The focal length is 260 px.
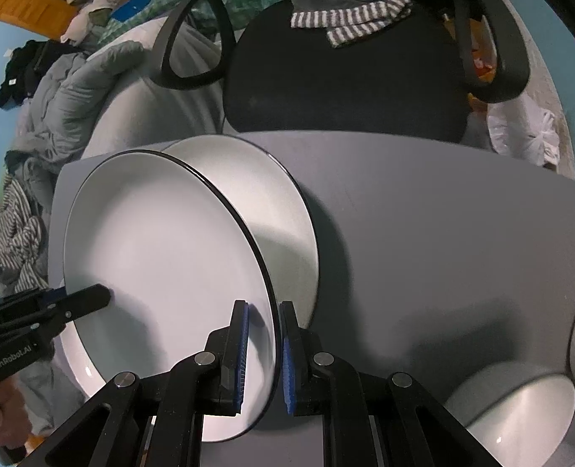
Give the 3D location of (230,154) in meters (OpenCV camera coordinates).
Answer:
(-0.035, -0.049, 0.152)

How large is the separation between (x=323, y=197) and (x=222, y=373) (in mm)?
118

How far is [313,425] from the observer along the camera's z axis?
151 millimetres

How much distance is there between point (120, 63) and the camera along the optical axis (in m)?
0.541

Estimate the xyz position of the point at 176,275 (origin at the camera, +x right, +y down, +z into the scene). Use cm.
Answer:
(-6.7, 2.5, 14.4)

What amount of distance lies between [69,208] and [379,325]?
405 mm

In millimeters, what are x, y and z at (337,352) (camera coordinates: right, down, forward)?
(34, 76, 151)

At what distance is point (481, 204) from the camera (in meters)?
0.126

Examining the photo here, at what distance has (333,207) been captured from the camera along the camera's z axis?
0.515ft

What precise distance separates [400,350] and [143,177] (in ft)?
0.610

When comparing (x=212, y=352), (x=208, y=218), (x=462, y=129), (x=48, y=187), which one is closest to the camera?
(x=212, y=352)

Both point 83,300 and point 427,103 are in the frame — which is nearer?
point 83,300

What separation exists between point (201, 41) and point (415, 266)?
1112mm

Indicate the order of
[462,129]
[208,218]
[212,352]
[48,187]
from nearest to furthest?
[212,352] < [208,218] < [462,129] < [48,187]

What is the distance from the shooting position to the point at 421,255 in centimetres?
13.8

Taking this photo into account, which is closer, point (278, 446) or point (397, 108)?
point (278, 446)

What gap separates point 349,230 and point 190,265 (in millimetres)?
96

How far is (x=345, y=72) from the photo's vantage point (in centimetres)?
37.8

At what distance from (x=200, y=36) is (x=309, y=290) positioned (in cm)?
112.1

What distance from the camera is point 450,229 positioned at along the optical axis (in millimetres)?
133

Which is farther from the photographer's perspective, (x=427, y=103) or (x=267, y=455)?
(x=427, y=103)

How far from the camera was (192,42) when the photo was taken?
75.3 centimetres

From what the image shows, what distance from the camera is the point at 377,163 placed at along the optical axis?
0.149 meters
